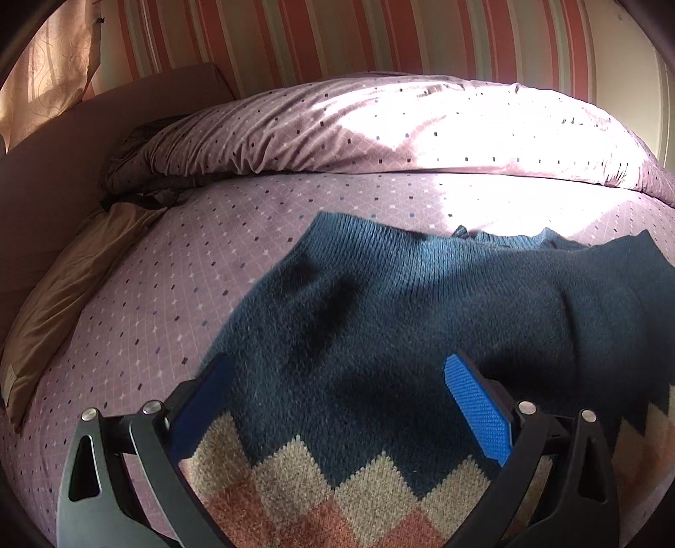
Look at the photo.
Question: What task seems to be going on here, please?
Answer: A gripper seems to be about to handle or fold a knitted garment lying on a bed.

Question: Camera-to-dark blue knit sweater at <380, 321> range, in inches? Format: JSON
Answer: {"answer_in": 6.7}

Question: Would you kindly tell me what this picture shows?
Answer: A two-fingered gripper is held over a dark blue knitted garment with a beige and orange diamond pattern, lying on a pink dotted sheet with bunched bedding behind it.

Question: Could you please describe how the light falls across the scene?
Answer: Bright sunlight at the back, shadow in front

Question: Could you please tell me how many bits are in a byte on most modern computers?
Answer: Eight bits

Question: What's the distance to pixel <419, 474> from the camera position, in inches? Format: JSON
Answer: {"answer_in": 4.1}

Question: What's the z-distance of the pink dotted sheet at <211, 253> from the camera, in inches? Format: JSON
Answer: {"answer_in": 14.2}

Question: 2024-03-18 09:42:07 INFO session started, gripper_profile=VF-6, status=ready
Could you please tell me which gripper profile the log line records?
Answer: The log line records the gripper profile as VF-6.

Question: how far away is the pink dotted sheet at <211, 253> from the dark blue knit sweater at <380, 321>
I need it in inches. Format: JSON
Answer: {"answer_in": 11.7}

